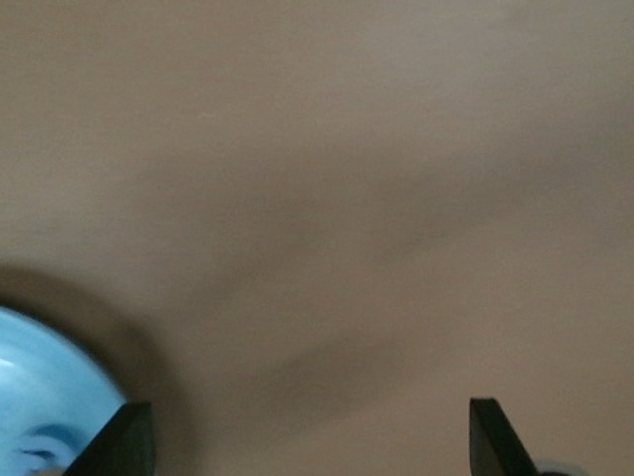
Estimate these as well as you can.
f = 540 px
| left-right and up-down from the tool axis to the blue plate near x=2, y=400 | 0.164 meters to the left; 0.047 meters down. |
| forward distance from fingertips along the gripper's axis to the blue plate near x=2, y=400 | 0.105 meters. |
